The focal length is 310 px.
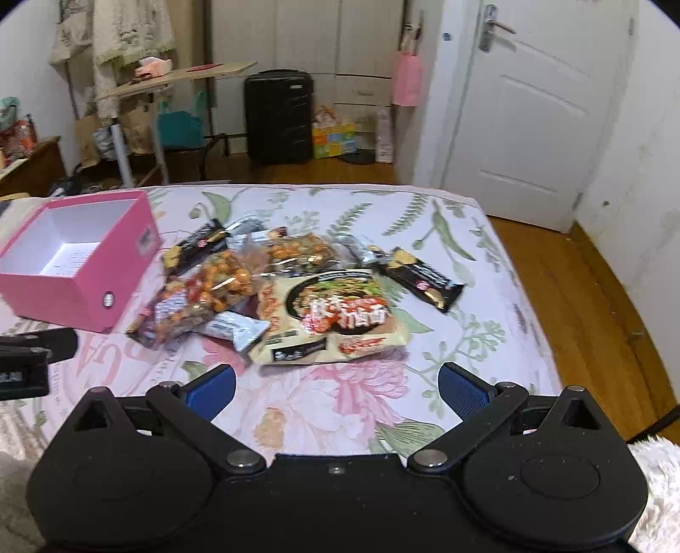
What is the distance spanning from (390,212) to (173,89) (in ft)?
5.978

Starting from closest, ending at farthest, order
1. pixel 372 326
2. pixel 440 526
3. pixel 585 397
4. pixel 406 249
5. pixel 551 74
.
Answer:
pixel 440 526 < pixel 585 397 < pixel 372 326 < pixel 406 249 < pixel 551 74

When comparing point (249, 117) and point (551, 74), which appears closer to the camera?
point (551, 74)

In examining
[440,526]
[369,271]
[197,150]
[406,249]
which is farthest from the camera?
[197,150]

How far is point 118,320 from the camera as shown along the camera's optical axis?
38.0 cm

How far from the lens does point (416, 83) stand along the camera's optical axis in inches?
46.34

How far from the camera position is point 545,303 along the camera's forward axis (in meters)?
1.110

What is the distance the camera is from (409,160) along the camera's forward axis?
4.666ft

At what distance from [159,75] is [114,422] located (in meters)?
1.371

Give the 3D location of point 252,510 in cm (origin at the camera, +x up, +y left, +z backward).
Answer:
(-3.6, 1.4, -4.3)

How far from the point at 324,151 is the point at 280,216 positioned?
1388 mm

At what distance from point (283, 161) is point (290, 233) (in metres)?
1.350

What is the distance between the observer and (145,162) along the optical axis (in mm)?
1422

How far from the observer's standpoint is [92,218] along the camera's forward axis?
452 millimetres

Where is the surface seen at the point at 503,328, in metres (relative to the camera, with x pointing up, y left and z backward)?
(-0.045, -0.235, -0.399)

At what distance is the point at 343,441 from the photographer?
29.0cm

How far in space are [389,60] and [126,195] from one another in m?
1.699

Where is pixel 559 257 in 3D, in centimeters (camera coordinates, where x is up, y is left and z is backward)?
(19.4, -114.9, -133.2)

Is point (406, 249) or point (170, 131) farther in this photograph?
point (170, 131)

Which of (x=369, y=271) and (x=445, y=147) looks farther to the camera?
(x=445, y=147)

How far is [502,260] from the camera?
533 mm

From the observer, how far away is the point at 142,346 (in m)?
0.353

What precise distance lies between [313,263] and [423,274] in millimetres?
154
